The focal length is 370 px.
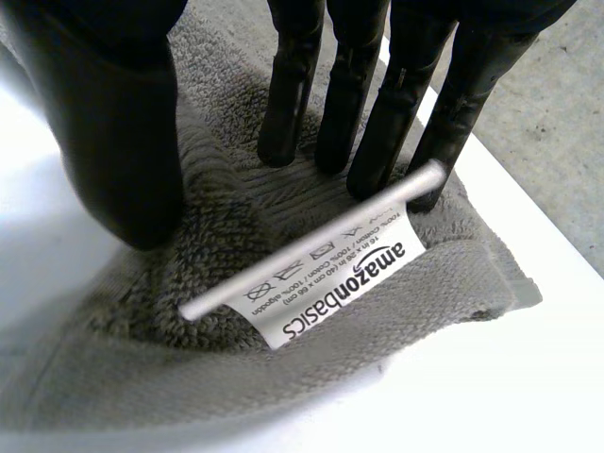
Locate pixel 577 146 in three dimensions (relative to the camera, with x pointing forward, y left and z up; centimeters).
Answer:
(55.9, -42.3, 11.7)

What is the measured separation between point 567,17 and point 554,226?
309 mm

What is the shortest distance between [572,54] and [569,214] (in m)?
0.240

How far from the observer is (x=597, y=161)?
0.548 m

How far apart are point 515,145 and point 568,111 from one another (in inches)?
3.25

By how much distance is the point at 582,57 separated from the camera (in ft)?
1.758

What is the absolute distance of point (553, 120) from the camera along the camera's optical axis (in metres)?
0.569

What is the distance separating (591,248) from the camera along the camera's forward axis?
572 millimetres

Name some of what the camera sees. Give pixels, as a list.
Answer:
- cloth [114,378]
- white care label [330,277]

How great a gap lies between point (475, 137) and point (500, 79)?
0.317ft

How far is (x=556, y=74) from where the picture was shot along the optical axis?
557 mm

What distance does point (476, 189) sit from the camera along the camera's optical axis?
0.519m

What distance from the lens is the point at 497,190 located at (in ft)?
1.814

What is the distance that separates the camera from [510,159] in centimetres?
61.4

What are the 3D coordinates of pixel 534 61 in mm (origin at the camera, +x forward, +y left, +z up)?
(570, -366, 250)
